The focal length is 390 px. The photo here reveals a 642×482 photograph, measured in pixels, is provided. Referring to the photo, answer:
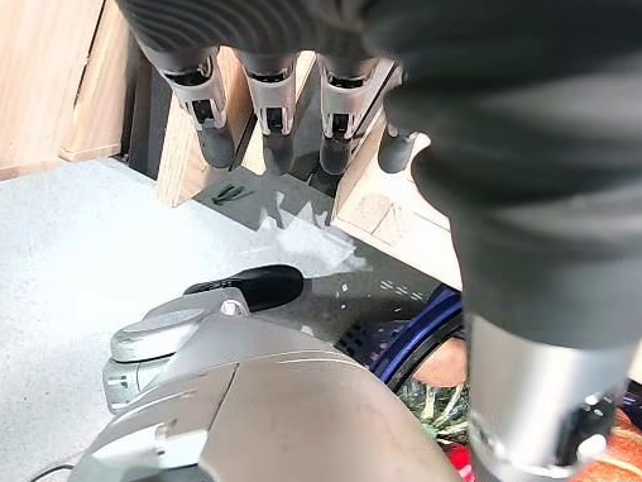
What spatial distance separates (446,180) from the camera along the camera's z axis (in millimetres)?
61

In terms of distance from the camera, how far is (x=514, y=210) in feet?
0.172

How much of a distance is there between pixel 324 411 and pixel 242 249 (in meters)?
0.585

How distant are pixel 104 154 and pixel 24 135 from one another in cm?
5.8

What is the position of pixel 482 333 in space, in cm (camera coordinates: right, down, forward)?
(2.7, 1.6, 6.8)

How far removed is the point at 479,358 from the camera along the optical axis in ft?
0.234

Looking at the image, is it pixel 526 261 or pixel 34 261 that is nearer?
pixel 526 261

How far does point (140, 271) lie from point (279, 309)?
0.230 m

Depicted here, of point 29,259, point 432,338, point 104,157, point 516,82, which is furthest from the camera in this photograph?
point 29,259

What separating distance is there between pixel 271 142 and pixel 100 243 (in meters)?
0.557

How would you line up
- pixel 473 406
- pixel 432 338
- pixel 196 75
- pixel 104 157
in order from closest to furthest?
pixel 473 406, pixel 196 75, pixel 104 157, pixel 432 338

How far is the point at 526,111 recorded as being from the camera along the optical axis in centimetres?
4.7

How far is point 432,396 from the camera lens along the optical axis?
506mm

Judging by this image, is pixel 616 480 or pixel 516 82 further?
pixel 616 480

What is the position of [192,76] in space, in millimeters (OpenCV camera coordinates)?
(-35, -44, 107)

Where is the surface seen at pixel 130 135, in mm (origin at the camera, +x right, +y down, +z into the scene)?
(-110, -60, 227)

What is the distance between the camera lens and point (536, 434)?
69 mm

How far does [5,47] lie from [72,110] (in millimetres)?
48

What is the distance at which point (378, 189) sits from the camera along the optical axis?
0.719 ft

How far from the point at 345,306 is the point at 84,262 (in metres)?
0.415

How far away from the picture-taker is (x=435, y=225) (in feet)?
0.803

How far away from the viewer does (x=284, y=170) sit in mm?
176
